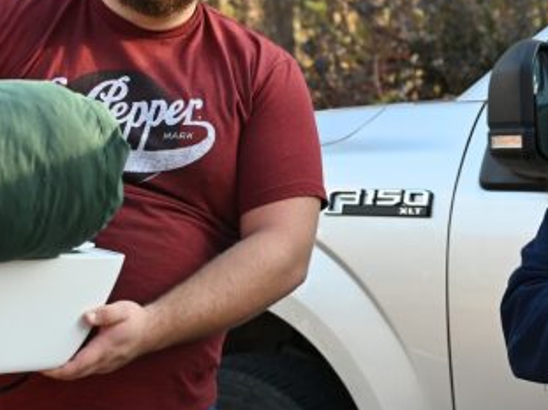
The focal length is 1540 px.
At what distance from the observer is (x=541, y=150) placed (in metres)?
2.98

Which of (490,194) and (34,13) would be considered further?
(490,194)

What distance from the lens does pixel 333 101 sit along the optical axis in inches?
356

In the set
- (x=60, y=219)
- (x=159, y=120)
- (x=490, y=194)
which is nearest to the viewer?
(x=60, y=219)

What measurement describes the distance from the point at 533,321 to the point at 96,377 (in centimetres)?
67

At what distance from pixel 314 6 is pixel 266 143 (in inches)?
361

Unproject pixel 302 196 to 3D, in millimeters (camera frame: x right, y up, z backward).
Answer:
(45, 14, -2456)

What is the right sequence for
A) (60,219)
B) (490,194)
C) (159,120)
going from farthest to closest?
(490,194) > (159,120) > (60,219)

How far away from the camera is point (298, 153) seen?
2479mm

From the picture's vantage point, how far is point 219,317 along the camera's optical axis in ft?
7.67

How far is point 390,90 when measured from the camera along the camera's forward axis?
875cm

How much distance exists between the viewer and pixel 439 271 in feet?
10.9

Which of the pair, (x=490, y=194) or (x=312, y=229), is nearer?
(x=312, y=229)

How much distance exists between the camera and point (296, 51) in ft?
38.9

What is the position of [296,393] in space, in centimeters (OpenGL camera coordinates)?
(5, -44, -366)

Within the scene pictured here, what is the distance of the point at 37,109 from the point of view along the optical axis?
2.07 m

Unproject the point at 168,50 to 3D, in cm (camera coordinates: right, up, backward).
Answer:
(-17, 25, -248)

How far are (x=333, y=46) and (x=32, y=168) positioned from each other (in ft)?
24.2

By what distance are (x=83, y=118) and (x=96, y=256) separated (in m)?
0.19

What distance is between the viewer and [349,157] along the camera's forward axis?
3603 mm

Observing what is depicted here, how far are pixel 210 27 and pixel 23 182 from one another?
65 cm

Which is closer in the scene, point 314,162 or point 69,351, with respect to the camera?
point 69,351

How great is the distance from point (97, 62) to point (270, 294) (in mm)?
461
